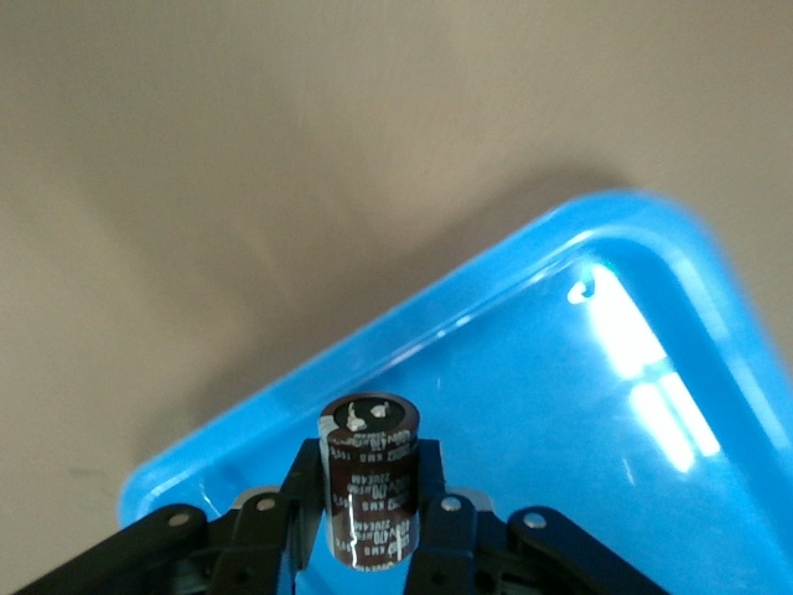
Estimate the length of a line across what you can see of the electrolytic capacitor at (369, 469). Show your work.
Actual size: about 5.2 cm
Edge pixels: (369, 393), (369, 570)
Size in pixels = 570 - 393 = 177 px
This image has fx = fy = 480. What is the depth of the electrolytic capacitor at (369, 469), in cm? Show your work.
Distance from the camera = focal length * actual size / size in pixels = 480 * 5.2 / 177 = 14.1 cm
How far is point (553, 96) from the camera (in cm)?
17.1
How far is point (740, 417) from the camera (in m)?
0.17
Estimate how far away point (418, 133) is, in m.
0.18
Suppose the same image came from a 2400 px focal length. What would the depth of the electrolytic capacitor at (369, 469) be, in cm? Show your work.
Distance from the camera = focal length * actual size / size in pixels = 2400 * 5.2 / 177 = 70.5 cm
